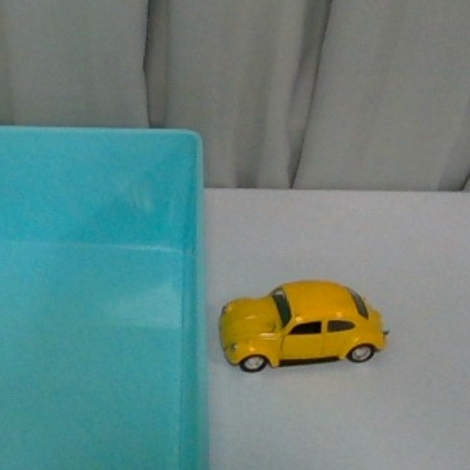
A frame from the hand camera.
How long is the toy near (314, 321) please, in centimeters? About 10.1 cm
Edge to edge, how wide is the toy near (314, 321), in centimeters? About 4.8 cm
Can you measure the toy near (314, 321) to the turquoise bin near (71, 227), in centimeters? About 19.8 cm
How far back from the lens is the turquoise bin, in centimeters? About 49.3 cm
